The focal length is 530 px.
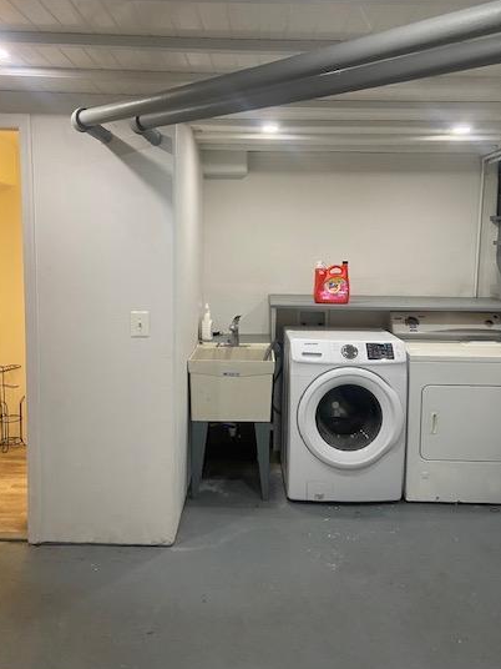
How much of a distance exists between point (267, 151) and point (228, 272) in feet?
3.08

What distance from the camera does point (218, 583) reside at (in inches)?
96.2

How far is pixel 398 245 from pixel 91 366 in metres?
2.51

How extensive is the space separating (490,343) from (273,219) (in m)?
1.76

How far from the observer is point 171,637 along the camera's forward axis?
209 cm

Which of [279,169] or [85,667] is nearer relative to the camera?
[85,667]

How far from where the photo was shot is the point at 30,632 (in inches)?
83.1

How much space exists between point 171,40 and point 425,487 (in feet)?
9.04

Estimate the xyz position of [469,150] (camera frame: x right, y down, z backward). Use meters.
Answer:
(1.57, -1.32, -3.81)

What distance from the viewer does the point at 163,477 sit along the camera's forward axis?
2.71m

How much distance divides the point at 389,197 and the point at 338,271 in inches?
32.5

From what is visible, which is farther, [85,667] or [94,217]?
[94,217]

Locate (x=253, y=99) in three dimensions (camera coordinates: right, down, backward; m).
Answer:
(0.01, -0.73, -1.65)

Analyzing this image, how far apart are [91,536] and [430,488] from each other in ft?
6.47

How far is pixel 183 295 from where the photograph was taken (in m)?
2.91

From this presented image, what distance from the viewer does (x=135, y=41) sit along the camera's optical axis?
74.3 inches

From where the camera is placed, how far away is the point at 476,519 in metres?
3.09

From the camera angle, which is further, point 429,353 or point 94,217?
point 429,353

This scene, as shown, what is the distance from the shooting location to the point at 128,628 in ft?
7.00

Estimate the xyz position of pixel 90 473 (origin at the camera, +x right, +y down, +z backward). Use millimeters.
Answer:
(-802, 696, -2693)

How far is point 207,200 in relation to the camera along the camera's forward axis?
400 centimetres

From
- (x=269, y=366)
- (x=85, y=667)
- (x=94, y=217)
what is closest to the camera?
(x=85, y=667)

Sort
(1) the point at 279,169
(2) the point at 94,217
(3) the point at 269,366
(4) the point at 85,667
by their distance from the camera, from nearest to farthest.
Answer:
(4) the point at 85,667
(2) the point at 94,217
(3) the point at 269,366
(1) the point at 279,169
